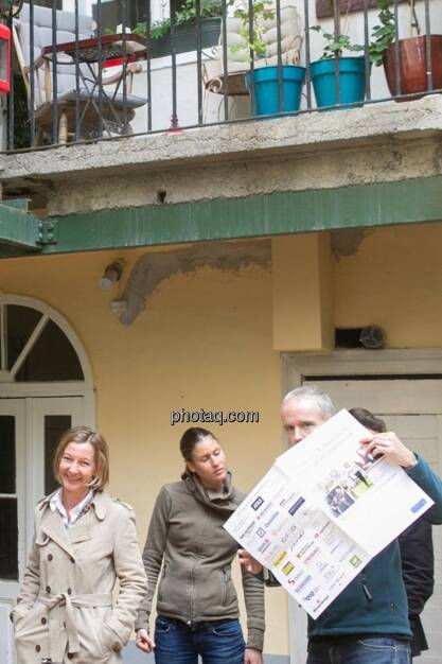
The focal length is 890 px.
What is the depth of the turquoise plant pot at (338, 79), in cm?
516.8
